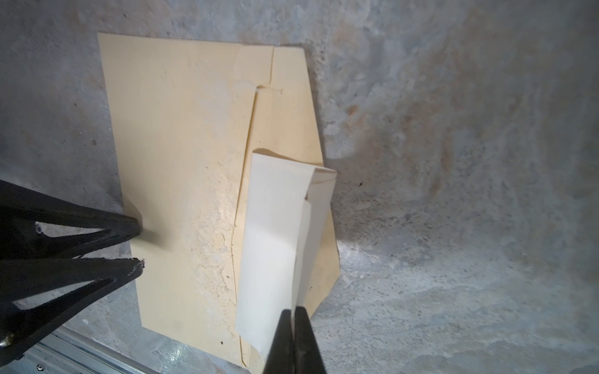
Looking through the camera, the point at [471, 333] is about 0.12 meters away.
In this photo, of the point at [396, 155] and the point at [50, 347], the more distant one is the point at [50, 347].
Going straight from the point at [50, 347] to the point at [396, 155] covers 0.44 meters.
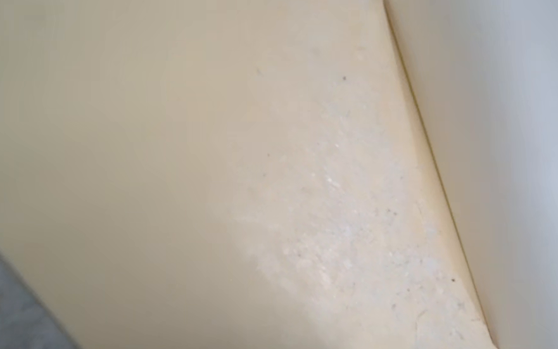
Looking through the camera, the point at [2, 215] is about 0.07 meters away.
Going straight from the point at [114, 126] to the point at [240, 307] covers 0.04 meters.
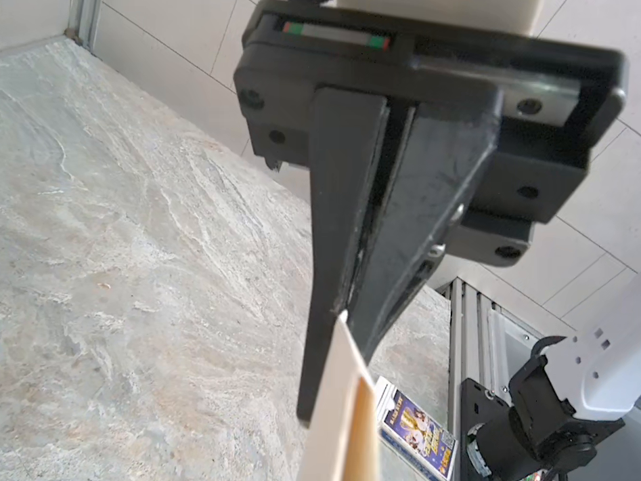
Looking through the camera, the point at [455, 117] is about 0.12 meters away.
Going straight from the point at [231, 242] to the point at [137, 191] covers 0.13 meters.
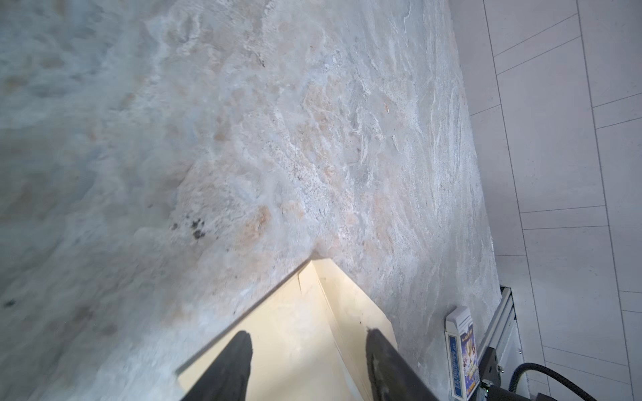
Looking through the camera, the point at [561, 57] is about 0.43 meters away.
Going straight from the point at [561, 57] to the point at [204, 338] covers 0.72 meters.
